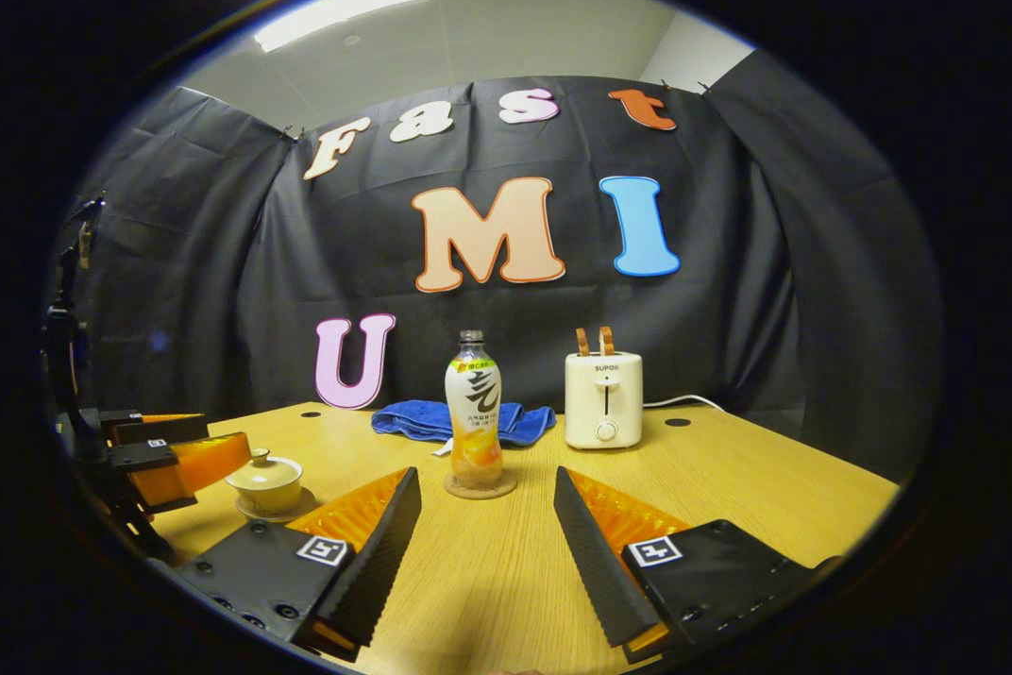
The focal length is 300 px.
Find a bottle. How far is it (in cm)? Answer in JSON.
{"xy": [470, 379], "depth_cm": 30.2}
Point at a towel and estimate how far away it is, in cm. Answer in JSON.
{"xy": [420, 418], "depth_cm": 55.5}
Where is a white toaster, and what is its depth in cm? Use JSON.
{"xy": [604, 395], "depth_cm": 39.9}
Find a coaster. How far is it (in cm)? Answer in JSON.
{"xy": [479, 494], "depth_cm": 30.7}
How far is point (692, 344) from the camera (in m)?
0.558
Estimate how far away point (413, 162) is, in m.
0.718
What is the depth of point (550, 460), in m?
0.402
